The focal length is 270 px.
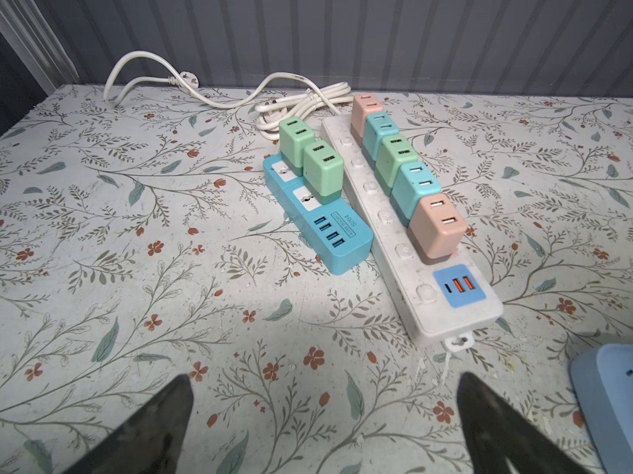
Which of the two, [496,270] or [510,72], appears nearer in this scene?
[496,270]

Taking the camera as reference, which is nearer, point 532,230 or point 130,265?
point 130,265

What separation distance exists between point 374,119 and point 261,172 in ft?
0.515

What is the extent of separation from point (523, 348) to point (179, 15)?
2.083ft

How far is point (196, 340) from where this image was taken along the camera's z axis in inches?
9.09

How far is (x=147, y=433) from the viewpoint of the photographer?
7.3cm

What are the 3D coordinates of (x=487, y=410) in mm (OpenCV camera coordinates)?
(49, 47, 75)

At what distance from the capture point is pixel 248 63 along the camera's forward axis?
501 millimetres

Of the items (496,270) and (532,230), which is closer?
(496,270)

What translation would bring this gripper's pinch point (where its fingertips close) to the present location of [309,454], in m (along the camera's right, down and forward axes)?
(-0.006, 0.091, 0.092)

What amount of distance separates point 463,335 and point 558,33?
0.545 m

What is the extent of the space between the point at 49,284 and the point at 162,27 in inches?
16.81

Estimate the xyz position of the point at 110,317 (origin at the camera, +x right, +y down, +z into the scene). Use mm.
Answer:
(-183, 67, 243)

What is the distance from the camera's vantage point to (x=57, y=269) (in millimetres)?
271

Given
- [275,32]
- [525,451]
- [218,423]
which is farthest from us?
[275,32]

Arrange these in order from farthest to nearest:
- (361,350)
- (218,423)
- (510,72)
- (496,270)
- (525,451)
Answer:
(510,72) → (496,270) → (361,350) → (218,423) → (525,451)

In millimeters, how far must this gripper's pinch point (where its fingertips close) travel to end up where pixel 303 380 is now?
132

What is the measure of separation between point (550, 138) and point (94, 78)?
2.687 feet

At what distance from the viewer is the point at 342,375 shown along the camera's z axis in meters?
0.215

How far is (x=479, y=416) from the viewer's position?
0.079 meters

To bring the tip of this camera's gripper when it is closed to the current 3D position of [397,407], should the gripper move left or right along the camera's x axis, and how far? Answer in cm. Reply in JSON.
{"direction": "right", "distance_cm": 6.0}

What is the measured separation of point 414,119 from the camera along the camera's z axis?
1.419 ft

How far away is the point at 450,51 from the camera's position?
1.555 ft

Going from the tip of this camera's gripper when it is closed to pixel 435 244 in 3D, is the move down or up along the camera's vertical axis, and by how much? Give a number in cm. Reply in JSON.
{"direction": "up", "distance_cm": 4.5}

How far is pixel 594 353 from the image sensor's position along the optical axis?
0.650 ft

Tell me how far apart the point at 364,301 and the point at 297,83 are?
1.450ft

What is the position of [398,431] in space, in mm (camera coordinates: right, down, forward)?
(60, 133, 193)
